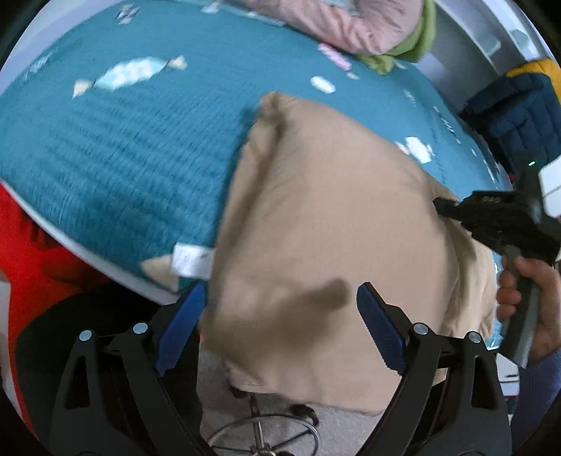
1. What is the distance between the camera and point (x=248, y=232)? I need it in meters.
Approx. 0.129 meters.
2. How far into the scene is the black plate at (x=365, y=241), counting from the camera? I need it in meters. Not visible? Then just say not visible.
not visible
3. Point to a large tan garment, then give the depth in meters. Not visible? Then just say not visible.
(x=333, y=218), 0.139 meters
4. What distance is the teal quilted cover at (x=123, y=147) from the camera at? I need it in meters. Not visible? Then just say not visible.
Approx. 0.152 meters.
